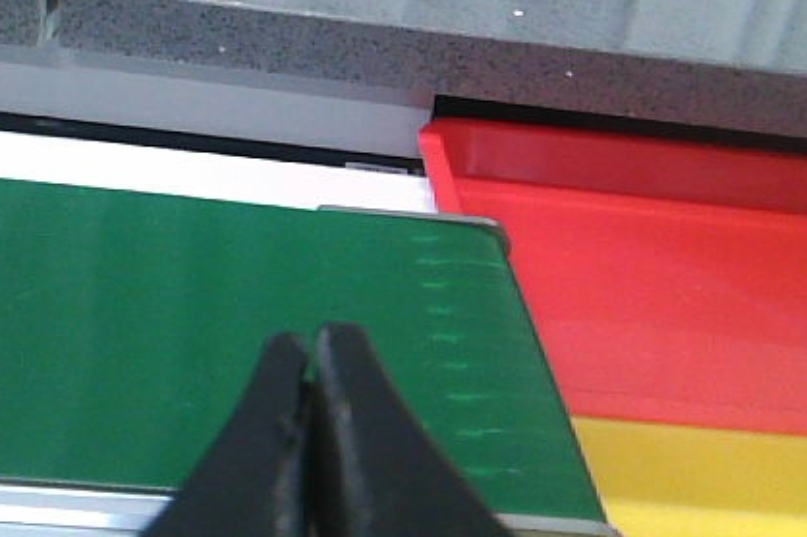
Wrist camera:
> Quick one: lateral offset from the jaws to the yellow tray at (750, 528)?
Compared with the fingertips, the yellow tray at (750, 528) sits off to the side by 0.15 m right.
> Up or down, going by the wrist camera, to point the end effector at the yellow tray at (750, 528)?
In the camera picture, the vertical way to aim at the yellow tray at (750, 528) is down.
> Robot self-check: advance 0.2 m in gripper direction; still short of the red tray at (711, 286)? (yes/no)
Yes.
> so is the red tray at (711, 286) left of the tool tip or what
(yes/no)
No.
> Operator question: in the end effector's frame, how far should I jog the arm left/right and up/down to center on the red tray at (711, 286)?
To line the gripper up with the red tray at (711, 286) in its own frame, it should move 0.20 m right and 0.17 m down.
